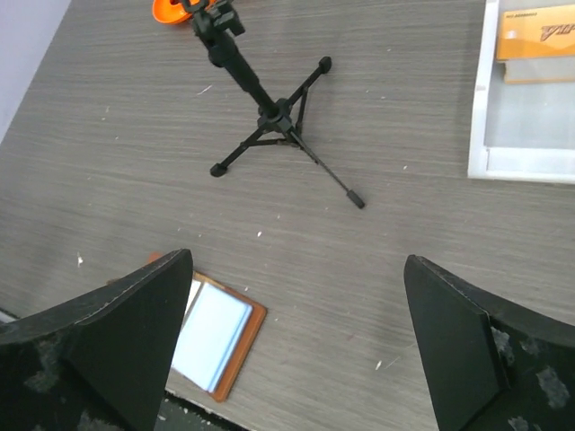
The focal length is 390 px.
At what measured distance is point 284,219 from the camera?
43.0 centimetres

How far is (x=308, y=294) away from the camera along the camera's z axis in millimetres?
391

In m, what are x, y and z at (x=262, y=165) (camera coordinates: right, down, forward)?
(-0.029, -0.059, 0.464)

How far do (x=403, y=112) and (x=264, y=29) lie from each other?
0.25 m

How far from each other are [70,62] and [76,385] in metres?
0.79

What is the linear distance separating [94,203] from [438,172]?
46.5 centimetres

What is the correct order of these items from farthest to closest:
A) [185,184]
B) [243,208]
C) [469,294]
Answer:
[185,184] → [243,208] → [469,294]

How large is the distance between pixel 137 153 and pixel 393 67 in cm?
36.5

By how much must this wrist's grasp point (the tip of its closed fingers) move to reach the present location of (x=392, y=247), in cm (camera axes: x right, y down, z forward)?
(9.8, 1.3, 22.2)

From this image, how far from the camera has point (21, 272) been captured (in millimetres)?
586

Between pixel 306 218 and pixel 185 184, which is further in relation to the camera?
pixel 185 184

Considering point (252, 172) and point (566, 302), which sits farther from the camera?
point (252, 172)

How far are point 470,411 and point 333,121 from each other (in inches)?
15.23

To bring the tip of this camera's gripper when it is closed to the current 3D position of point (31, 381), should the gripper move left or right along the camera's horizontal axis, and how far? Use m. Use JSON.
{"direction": "left", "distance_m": 0.044}

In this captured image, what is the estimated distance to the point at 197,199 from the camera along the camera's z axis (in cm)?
48.9

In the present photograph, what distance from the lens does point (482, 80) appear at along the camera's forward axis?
0.997 ft

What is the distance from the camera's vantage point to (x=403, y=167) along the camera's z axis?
15.41 inches

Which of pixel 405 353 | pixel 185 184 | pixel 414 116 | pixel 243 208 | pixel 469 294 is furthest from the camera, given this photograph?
pixel 185 184

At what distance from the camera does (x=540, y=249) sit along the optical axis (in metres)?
0.32

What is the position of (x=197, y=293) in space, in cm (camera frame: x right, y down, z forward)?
(-10.0, 8.6, 43.6)

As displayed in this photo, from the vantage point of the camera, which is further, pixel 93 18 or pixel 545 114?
pixel 93 18

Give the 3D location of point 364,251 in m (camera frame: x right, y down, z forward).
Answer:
(0.076, 0.036, 0.382)

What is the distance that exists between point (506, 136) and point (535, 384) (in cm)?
35.2

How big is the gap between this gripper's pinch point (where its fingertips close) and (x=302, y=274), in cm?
25.6

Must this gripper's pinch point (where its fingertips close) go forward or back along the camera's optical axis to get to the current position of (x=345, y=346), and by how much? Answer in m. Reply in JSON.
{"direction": "forward", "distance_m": 0.212}

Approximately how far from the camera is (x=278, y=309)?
40.0cm

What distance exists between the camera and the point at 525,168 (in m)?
0.31
